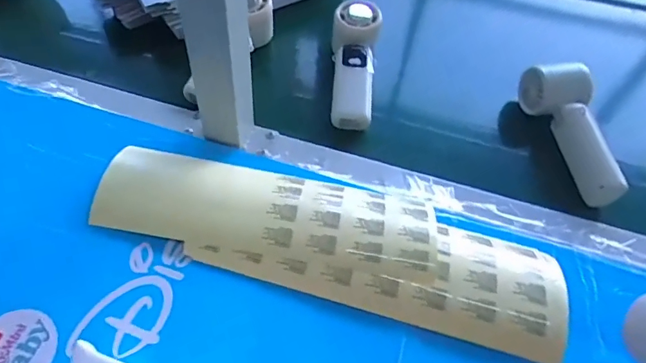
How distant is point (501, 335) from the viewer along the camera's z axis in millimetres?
350

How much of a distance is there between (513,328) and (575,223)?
0.150 metres

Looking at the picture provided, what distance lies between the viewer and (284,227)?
0.371m

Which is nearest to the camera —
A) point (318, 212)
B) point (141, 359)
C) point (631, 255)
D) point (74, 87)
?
point (141, 359)

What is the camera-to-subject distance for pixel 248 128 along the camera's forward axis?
0.463 meters

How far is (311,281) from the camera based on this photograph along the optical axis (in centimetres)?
36.2

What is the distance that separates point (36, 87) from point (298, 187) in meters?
0.322

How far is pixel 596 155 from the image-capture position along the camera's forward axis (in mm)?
459

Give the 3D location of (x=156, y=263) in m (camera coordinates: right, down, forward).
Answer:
(-0.141, 0.069, 0.368)

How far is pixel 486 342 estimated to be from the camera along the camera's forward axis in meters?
0.351

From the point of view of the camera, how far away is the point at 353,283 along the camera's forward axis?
36.0 centimetres

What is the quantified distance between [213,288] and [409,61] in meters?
2.567

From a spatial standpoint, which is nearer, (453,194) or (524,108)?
(453,194)

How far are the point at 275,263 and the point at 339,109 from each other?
0.648ft

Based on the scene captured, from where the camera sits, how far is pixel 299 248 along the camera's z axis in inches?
14.40

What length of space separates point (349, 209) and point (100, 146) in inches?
10.15

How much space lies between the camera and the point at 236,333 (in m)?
0.347

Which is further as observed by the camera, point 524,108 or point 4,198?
point 524,108

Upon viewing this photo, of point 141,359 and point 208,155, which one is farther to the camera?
point 208,155

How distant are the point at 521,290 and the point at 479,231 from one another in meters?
0.067

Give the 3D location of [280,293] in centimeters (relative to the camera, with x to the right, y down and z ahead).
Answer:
(-3.5, 9.2, 36.1)

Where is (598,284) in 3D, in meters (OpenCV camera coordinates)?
(0.234, 0.088, 0.397)

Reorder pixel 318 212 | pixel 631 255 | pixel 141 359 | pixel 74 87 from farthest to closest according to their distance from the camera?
pixel 74 87 > pixel 631 255 > pixel 318 212 > pixel 141 359
